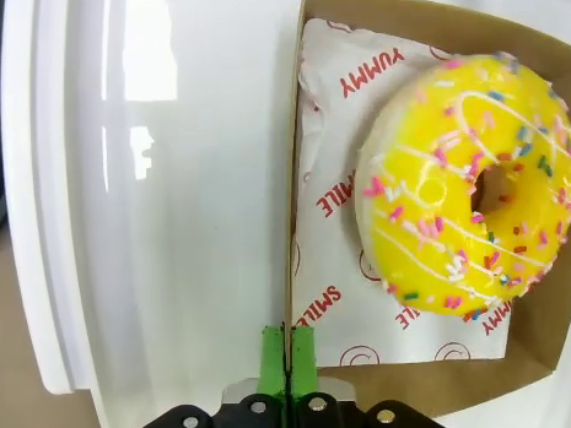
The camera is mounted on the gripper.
In this photo, of the surface at (253, 66) and the surface at (393, 424), the more distant one is the surface at (253, 66).
Measured point to point, the surface at (418, 169) and the surface at (339, 364) are 8.7 centimeters apart.
The estimated depth of the surface at (418, 169) from the camera is 11.9 centimeters.
